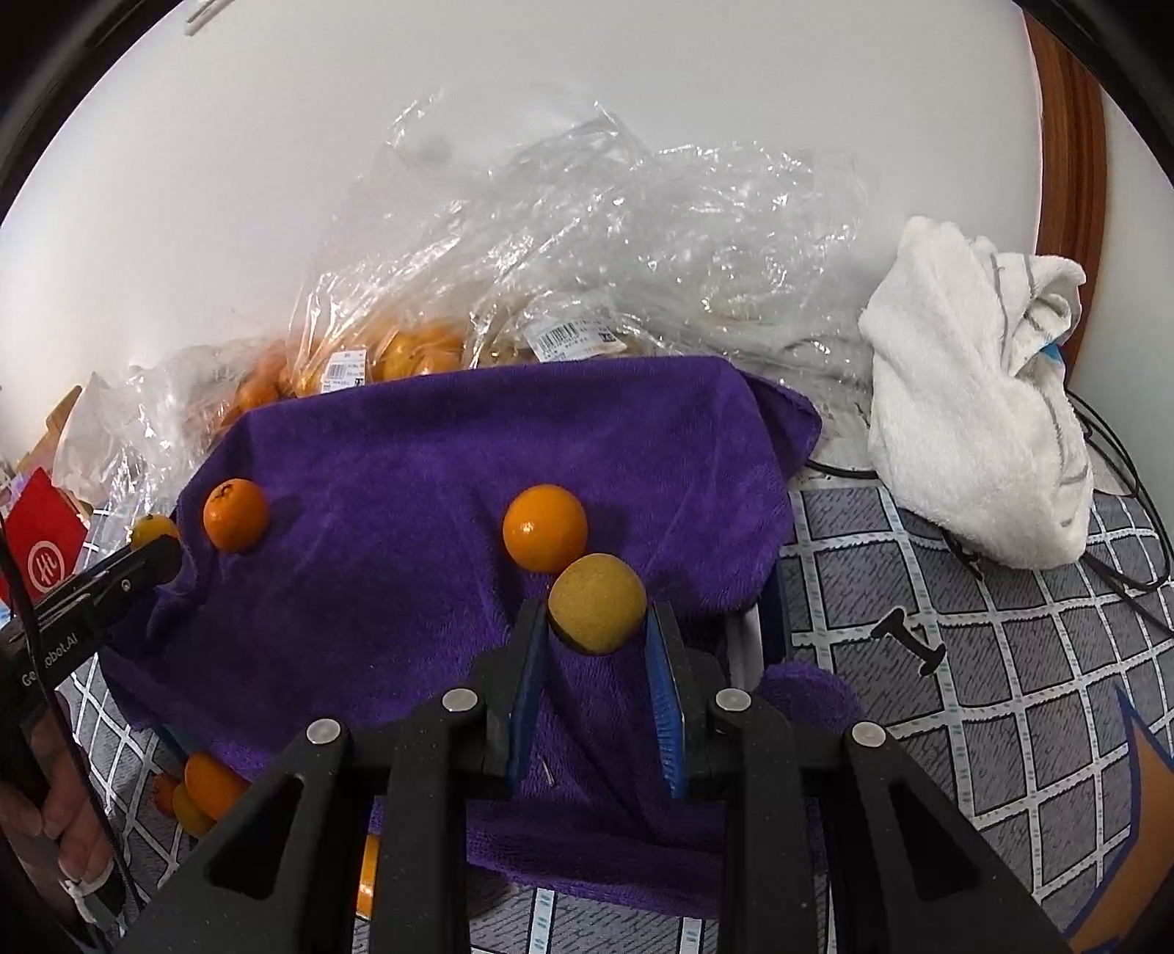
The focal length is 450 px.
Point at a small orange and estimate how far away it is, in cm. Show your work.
Location: (545, 528)
Edges: (509, 556), (580, 502)
Size in the image = √((580 − 509)² + (556 − 502)²) = 89 px
Physical size ≈ 3.2 cm
Distance = focal length × physical size / size in the image = 450 × 3.2 / 89 = 16.2 cm
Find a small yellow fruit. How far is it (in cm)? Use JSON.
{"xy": [596, 602], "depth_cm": 11.2}
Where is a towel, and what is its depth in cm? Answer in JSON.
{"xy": [439, 456], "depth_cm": 23.2}
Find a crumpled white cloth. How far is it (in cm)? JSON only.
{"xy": [976, 410], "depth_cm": 12.6}
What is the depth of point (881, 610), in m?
0.138
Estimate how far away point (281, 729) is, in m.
0.130
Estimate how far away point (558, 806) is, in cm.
11.0
